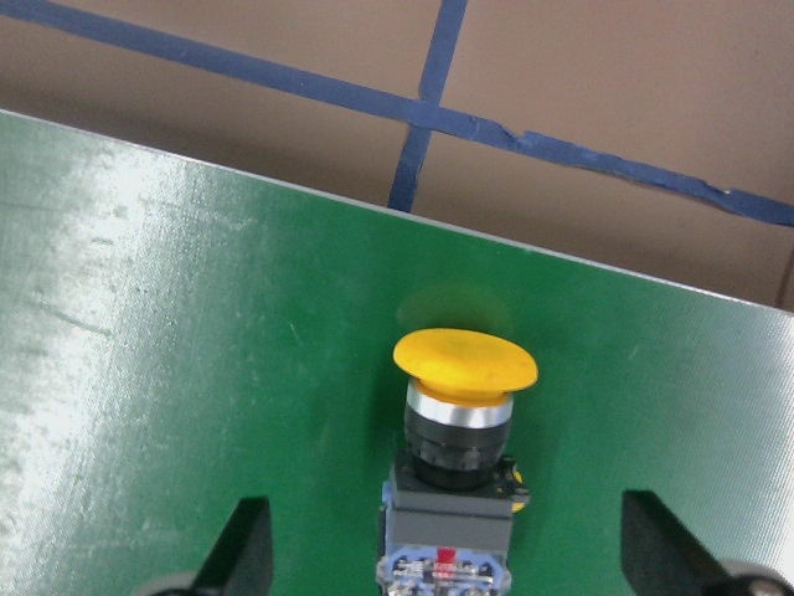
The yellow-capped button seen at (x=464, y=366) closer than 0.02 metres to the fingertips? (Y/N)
N

